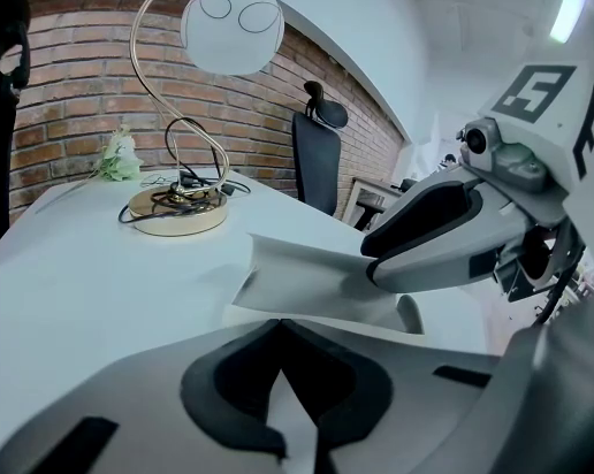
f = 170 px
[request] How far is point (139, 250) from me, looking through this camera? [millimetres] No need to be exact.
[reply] 146
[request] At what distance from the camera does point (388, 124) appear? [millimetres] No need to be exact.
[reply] 1615
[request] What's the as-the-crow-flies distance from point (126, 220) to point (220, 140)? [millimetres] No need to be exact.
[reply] 545
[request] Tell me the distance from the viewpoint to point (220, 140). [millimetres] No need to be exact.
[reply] 588
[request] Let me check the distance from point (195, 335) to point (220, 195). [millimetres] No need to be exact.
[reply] 221
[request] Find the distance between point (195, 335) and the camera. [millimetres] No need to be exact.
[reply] 97
